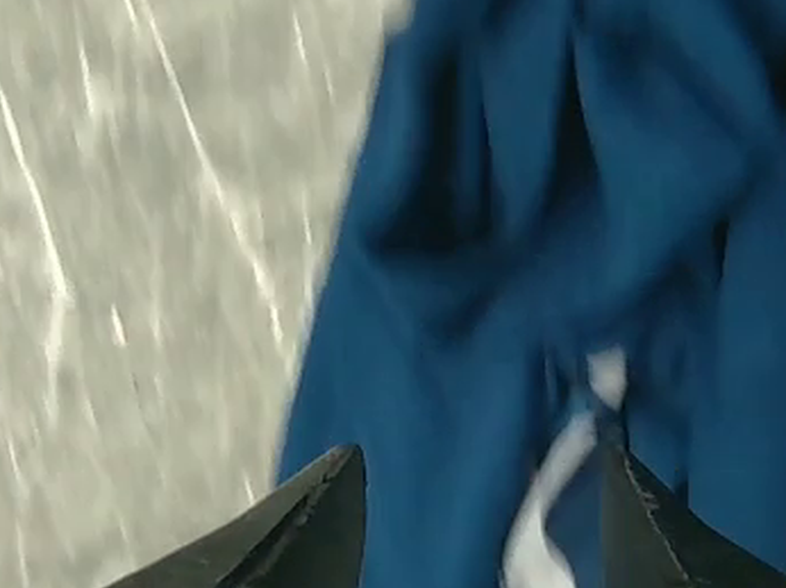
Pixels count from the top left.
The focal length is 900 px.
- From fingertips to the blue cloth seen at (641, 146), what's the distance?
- approx 91 millimeters
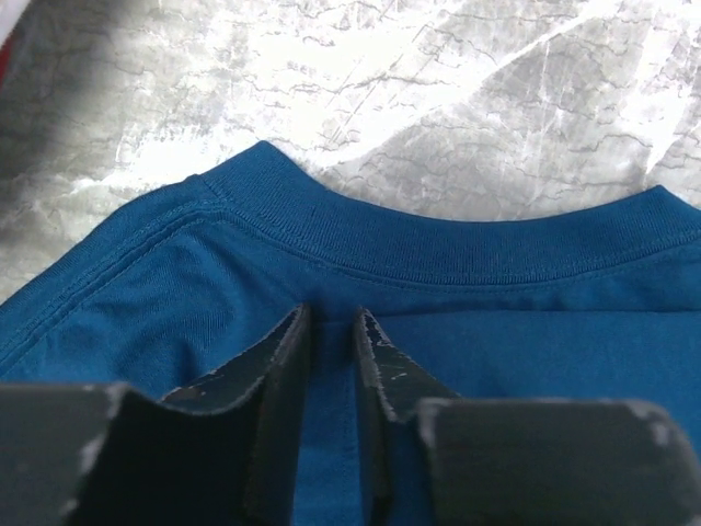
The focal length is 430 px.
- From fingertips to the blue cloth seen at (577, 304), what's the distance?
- approx 90 millimeters
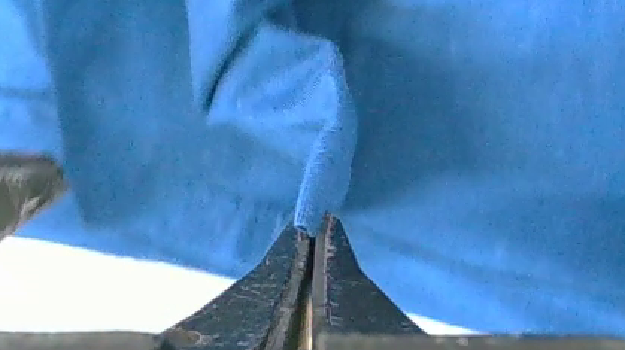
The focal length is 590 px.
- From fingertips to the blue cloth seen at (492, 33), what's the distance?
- approx 74 millimeters
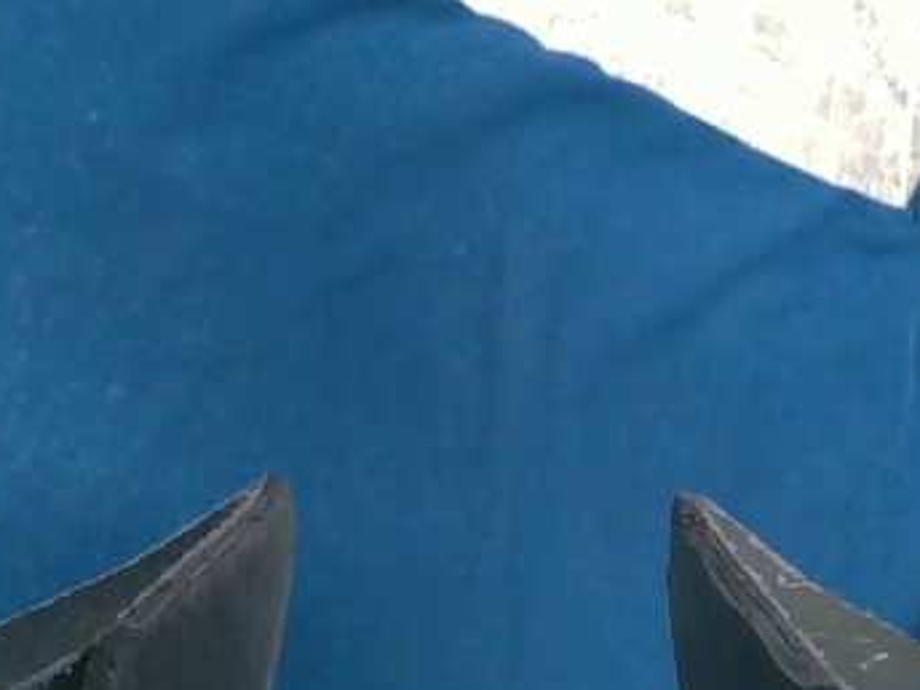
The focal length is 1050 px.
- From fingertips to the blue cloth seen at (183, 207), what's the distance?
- approx 183 millimeters
